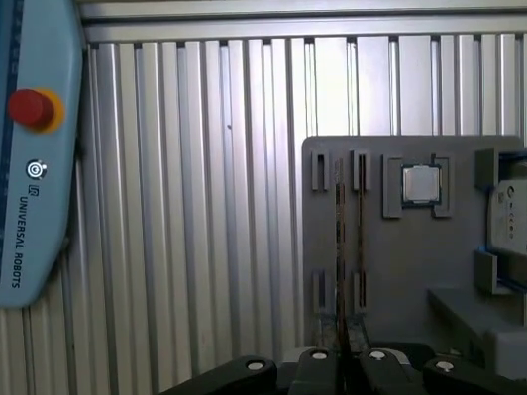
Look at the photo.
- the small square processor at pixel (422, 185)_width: 3 cm
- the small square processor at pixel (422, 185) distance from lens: 35 cm
